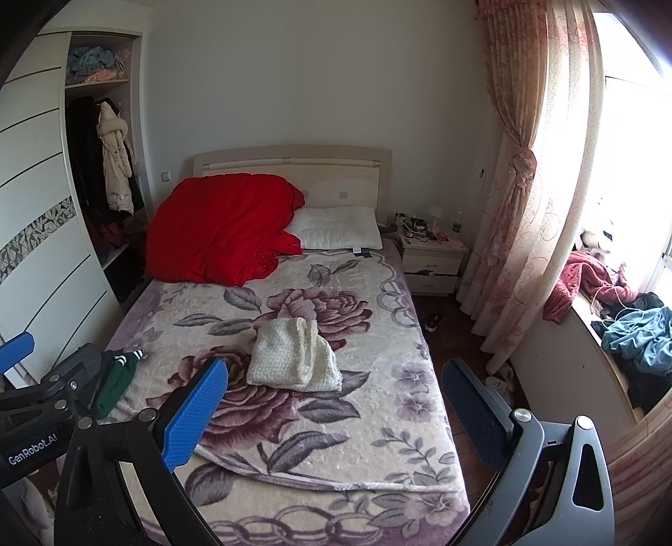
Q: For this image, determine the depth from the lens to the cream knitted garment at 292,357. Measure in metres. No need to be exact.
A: About 0.95 metres
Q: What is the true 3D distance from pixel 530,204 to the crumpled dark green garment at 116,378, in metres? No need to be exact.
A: About 2.19 metres
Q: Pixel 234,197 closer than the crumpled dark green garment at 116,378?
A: No
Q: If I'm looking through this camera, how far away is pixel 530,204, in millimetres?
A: About 1143 millimetres
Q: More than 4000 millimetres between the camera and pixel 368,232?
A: No
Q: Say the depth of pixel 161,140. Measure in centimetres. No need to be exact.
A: About 160 centimetres
